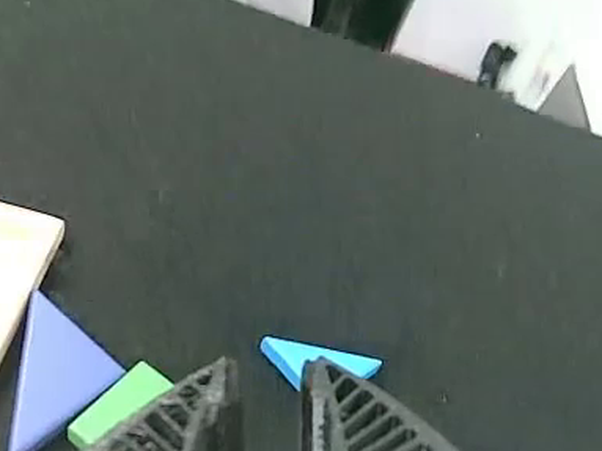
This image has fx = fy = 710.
> I need the actual distance from pixel column 66, row 234 to pixel column 161, row 69, not the on-screen one.
Options: 7.6cm | 16.6cm | 11.2cm
11.2cm
> I need the actual distance from pixel column 316, row 198 to pixel column 140, row 135, not the on-screen one.
Options: 16.3cm | 8.3cm | 4.2cm
8.3cm
> I need the actual distance from pixel column 409, row 222 to pixel column 505, row 315, not the on-screen one.
Options: 5.9cm | 2.9cm
5.9cm
> Tell me the distance from the viewpoint to pixel column 316, row 198.
Options: 60.4cm | 32.2cm
32.2cm
> From the viewpoint of this shot, is pixel column 412, row 228 under 10cm away?
Options: No | Yes
No
> Pixel column 161, row 69 is how far from the camera?
Options: 60.4cm | 34.9cm
34.9cm
> Would you say pixel column 409, row 222 sits under 70cm away from the camera?
Options: Yes | No
Yes
